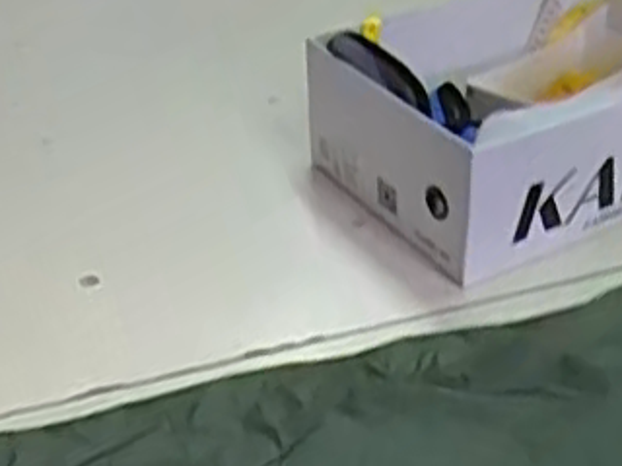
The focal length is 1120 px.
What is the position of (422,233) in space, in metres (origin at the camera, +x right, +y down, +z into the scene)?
(0.092, 0.001, 0.923)

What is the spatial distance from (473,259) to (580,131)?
0.135 meters

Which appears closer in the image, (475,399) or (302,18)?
(475,399)

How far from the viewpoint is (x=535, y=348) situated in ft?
2.634

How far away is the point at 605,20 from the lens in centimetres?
117.8

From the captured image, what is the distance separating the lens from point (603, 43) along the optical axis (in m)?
1.190

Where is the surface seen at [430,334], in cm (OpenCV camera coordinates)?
(8.7, 7.5, 81.8)

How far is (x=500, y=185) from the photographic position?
0.865 metres

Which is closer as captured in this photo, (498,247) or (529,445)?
(529,445)

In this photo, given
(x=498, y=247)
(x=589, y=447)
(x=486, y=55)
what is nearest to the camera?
(x=589, y=447)

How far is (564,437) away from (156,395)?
0.275 metres

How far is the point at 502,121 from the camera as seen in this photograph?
90.1 centimetres

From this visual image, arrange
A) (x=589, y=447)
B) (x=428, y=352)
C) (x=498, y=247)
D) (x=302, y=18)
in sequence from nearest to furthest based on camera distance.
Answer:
(x=589, y=447), (x=428, y=352), (x=498, y=247), (x=302, y=18)

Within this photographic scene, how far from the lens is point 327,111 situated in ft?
3.421

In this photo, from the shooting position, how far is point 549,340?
81.0 cm

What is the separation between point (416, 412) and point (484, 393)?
0.174 feet

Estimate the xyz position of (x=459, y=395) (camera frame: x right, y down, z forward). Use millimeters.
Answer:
(102, 111, 765)

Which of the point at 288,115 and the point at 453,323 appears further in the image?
the point at 288,115

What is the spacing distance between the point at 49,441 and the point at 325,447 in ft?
0.579

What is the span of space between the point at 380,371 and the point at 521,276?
0.189 meters

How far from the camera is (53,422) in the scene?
742 mm

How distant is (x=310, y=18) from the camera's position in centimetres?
127.9

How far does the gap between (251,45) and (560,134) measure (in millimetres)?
492
